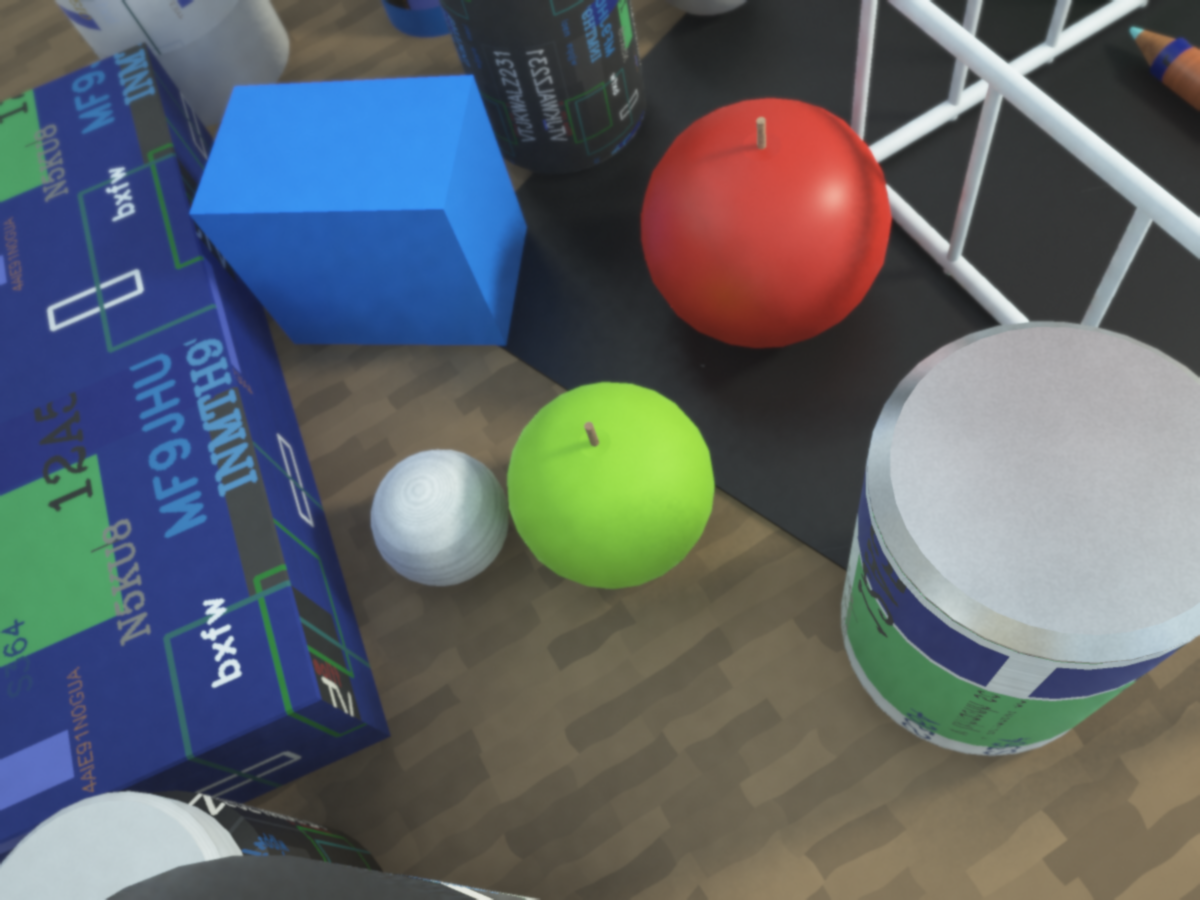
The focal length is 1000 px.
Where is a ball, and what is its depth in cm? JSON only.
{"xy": [439, 517], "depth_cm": 29.2}
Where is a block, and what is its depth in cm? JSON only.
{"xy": [367, 210], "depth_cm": 29.9}
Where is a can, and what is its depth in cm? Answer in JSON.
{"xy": [1025, 534], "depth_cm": 19.0}
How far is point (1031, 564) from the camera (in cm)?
18.7
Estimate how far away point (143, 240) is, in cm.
34.2
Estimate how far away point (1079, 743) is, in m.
0.275
